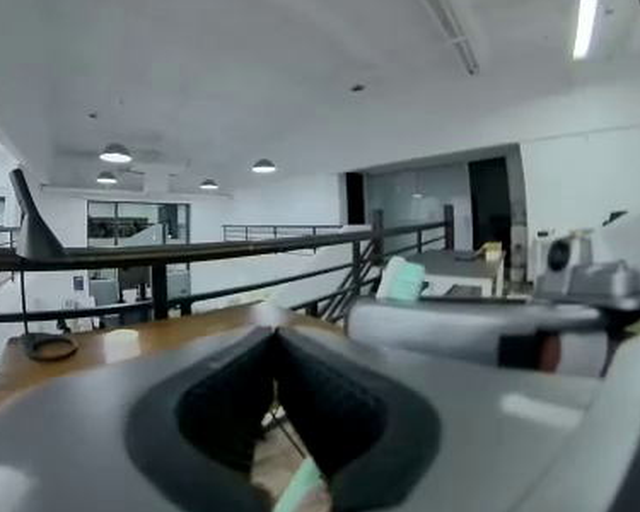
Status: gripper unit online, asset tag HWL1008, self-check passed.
> Which object has the greater depth, the point at x=120, y=342 or point x=354, y=23?
point x=354, y=23
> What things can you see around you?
Railings, ceiling lamps, a wooden surface, a window, a doorway, a table
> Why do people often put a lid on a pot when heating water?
A lid keeps the heat in, so the water boils sooner.
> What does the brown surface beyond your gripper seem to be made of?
Wood
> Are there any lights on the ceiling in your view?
Yes, several.
> depth from camera for point x=352, y=236
Answer in m.
1.86
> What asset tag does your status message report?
HWL1008
